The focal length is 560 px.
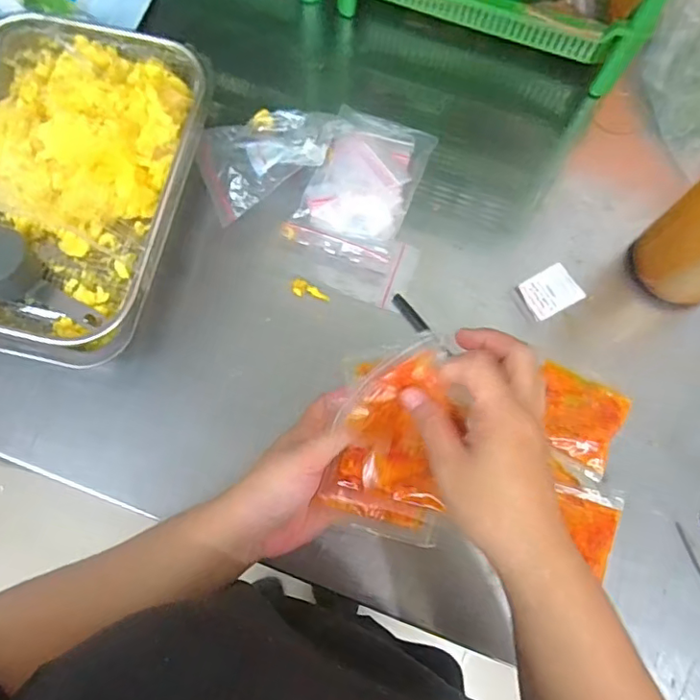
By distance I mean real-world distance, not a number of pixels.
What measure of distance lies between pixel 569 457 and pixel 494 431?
21.0 cm

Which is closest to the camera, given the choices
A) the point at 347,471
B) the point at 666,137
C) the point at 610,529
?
the point at 347,471

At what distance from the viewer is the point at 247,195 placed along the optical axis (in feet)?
1.68

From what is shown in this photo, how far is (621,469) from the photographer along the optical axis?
1.538 feet

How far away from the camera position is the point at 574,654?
26.8 centimetres

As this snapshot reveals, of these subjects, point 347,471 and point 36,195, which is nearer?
point 347,471

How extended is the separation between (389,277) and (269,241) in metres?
0.11

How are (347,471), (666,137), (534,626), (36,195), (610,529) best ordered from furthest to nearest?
(666,137)
(36,195)
(610,529)
(347,471)
(534,626)

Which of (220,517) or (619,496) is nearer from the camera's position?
(220,517)

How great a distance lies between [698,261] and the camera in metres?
0.47

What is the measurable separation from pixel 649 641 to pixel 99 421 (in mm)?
485

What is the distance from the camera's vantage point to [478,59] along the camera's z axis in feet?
2.09

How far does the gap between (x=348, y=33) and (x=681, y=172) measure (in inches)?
14.52

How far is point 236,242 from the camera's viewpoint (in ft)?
1.69

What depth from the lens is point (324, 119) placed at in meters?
0.52

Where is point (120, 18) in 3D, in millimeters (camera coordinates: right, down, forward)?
(-231, -326, 576)

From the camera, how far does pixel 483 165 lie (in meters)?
0.71

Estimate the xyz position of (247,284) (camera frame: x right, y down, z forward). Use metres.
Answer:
(-0.094, -0.056, 0.505)

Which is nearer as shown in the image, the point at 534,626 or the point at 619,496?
the point at 534,626

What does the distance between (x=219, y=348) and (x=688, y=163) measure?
1.555 feet

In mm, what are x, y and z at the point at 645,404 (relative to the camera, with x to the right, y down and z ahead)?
(248, 49, 482)

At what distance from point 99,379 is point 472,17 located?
0.50 m

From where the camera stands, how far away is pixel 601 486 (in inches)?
18.23
